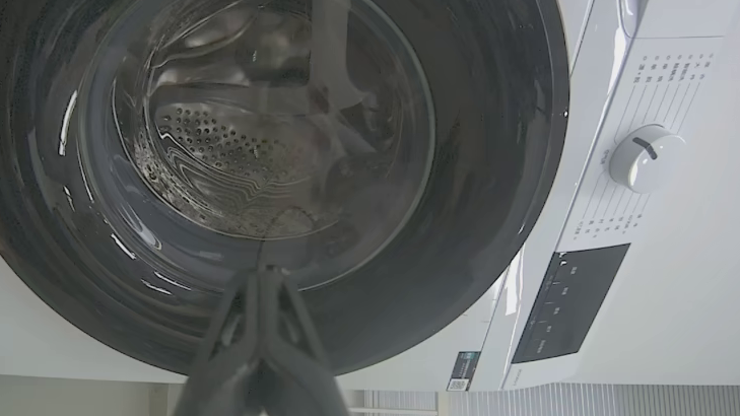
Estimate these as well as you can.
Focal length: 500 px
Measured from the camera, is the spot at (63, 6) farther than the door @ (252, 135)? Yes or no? no
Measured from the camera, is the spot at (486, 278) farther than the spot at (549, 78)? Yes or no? yes
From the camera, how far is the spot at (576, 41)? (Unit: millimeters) about 430 millimetres
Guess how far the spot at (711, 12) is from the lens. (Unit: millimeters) about 442 millimetres
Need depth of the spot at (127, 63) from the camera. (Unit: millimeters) about 419 millimetres
